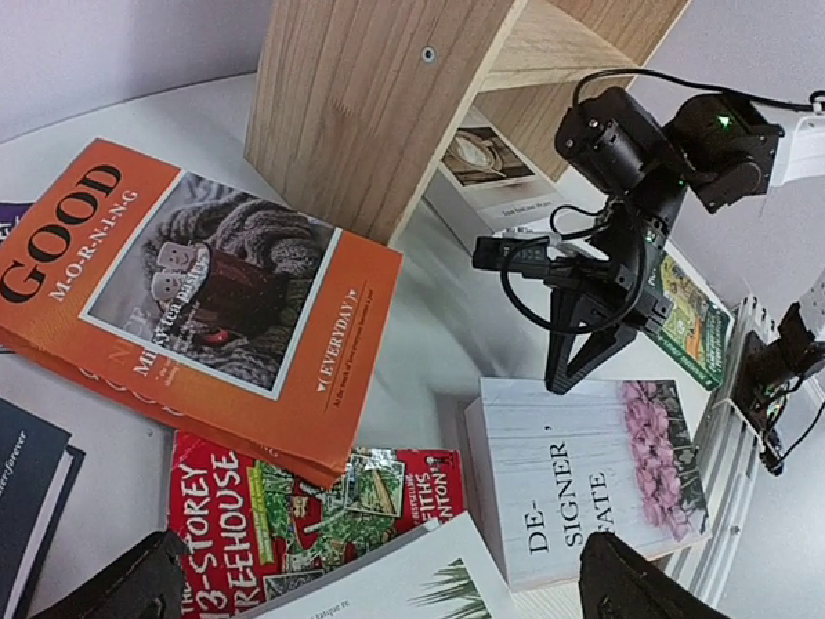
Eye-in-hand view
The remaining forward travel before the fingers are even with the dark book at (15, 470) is 8.6 centimeters.
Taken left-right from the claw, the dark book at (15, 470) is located 21.3 centimeters to the left.
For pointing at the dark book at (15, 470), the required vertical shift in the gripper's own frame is down.
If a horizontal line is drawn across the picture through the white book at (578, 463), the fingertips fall below it.
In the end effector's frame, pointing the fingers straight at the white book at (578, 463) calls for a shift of 14.8 centimeters to the right and 15.1 centimeters down.
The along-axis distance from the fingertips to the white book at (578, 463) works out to 19.2 centimeters.
